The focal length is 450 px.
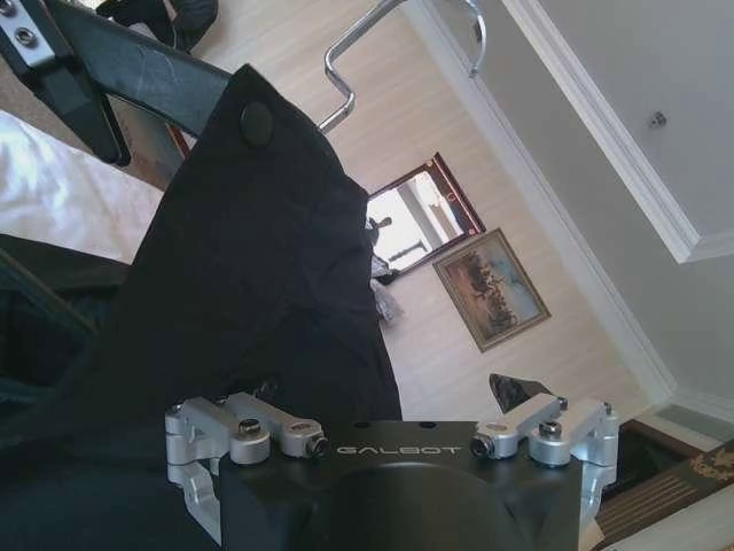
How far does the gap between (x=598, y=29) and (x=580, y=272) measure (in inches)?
71.81

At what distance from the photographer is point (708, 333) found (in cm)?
264.4

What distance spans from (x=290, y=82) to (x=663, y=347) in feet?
12.098

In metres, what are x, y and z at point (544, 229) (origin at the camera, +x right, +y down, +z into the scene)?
(1.467, -0.401, 3.603)

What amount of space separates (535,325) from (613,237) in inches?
34.84

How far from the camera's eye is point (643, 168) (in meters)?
2.528

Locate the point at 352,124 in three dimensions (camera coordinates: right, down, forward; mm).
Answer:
(-79, -1329, 3864)

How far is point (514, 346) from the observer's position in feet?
11.661

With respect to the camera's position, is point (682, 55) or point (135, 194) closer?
point (135, 194)

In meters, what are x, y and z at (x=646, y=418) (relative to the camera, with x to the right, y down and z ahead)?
(2.092, 1.027, 3.271)

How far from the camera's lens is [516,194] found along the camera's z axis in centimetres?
365.2

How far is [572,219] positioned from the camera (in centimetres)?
353.0

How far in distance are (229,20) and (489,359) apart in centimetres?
379.5

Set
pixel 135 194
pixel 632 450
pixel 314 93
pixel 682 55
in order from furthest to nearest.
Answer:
pixel 314 93, pixel 632 450, pixel 682 55, pixel 135 194

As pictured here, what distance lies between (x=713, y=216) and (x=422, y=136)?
7.138ft

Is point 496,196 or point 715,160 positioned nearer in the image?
point 715,160

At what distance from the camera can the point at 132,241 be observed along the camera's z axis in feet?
3.116

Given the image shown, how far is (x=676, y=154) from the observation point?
7.476 feet

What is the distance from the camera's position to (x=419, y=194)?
3.688 m

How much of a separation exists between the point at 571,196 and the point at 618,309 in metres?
0.968

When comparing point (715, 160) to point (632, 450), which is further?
point (632, 450)

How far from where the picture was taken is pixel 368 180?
3.811 m

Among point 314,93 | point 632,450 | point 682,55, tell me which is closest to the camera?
point 682,55
